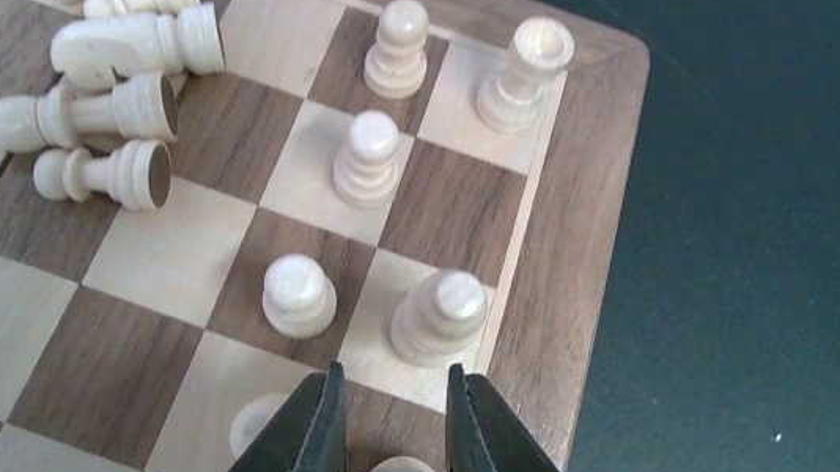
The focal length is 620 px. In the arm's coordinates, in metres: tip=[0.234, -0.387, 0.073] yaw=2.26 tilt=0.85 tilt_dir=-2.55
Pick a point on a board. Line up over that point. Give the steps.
Board: at (82, 351)
Spot straight below the gripper: (379, 419)
Offset right in the picture ~ -0.064 m
Offset up in the picture ~ 0.012 m
Picture right, in the arm's axes = (cos(yaw), sin(yaw)) = (cos(2.26), sin(2.26)) = (-0.636, 0.772)
Picture up, in the arm's axes = (-sin(yaw), cos(yaw)) = (-0.772, -0.636)
Move = offset right * picture right + offset up * picture up = -0.064 * (-0.636, 0.772) + 0.012 * (-0.772, -0.636) = (0.031, -0.057) m
New position = tip + move = (0.234, -0.387) + (0.031, -0.057) = (0.265, -0.444) m
Distance to move = sqrt(0.031**2 + (-0.057)**2) = 0.065 m
Lined up before moving (within 0.02 m)? 0.065 >= 0.02, so no
